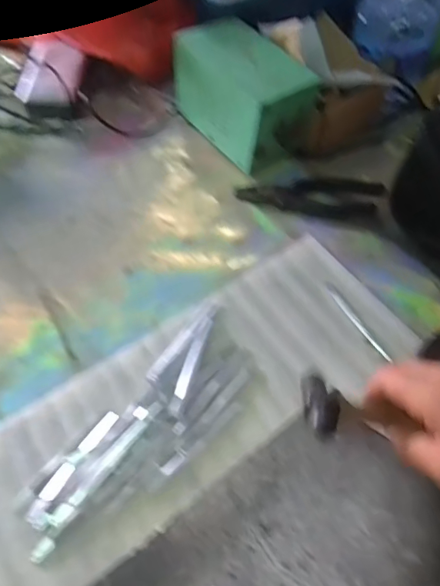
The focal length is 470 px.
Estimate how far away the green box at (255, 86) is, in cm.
57.6
